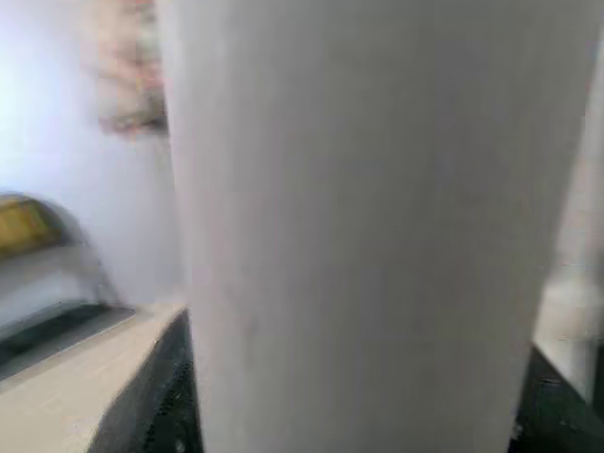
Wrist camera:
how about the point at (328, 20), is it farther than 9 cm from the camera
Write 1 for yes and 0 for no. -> 0
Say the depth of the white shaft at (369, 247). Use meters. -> 0.049 m.
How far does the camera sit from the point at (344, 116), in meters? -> 0.045 m.
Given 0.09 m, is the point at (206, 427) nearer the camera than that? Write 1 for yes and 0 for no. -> 1
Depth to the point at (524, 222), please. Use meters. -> 0.052 m.
